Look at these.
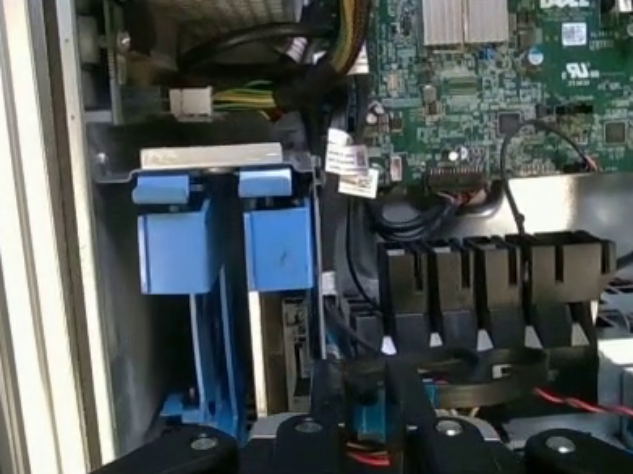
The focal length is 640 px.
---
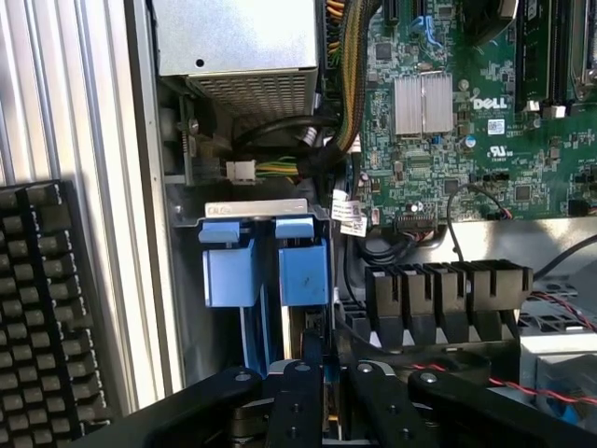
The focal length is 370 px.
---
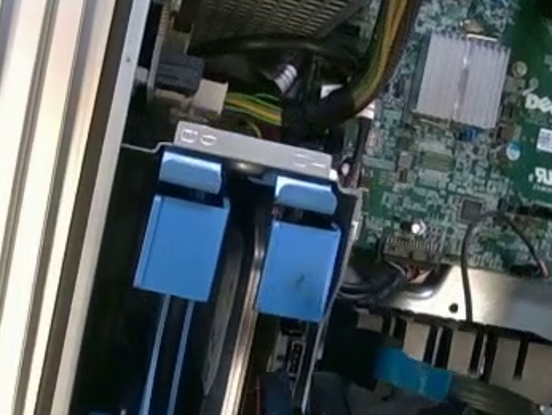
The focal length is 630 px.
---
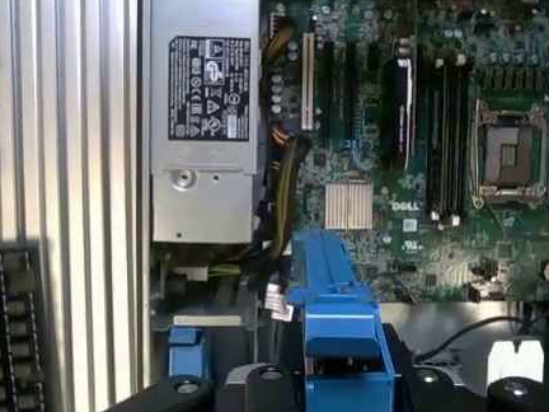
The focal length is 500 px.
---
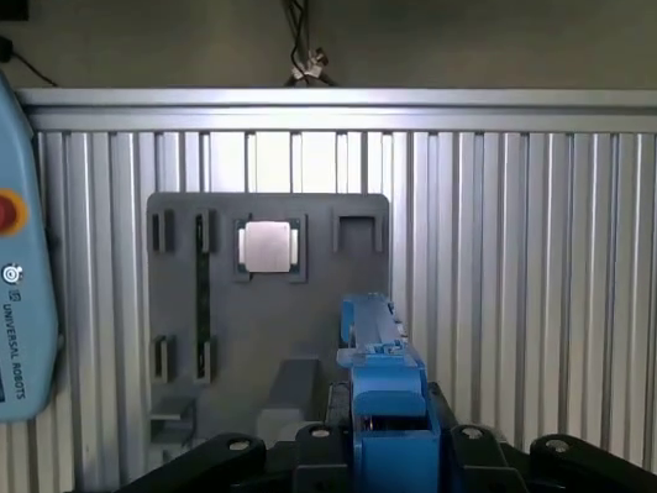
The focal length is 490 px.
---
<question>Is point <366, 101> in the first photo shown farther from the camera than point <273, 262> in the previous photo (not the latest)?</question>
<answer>nope</answer>
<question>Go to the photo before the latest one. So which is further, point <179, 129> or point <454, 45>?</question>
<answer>point <454, 45></answer>
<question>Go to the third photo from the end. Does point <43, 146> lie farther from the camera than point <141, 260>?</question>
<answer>yep</answer>
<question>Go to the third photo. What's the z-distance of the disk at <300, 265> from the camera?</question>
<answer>~7.0 in</answer>
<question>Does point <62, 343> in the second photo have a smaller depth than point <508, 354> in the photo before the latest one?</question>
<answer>yep</answer>
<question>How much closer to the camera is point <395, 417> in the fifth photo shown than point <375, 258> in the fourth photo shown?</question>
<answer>14.2 in</answer>
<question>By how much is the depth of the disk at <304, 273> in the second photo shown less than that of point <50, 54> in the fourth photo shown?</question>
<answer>12.2 in</answer>
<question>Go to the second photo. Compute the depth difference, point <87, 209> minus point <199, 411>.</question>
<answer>~9.3 in</answer>
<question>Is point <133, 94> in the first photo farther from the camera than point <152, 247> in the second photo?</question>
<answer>yep</answer>
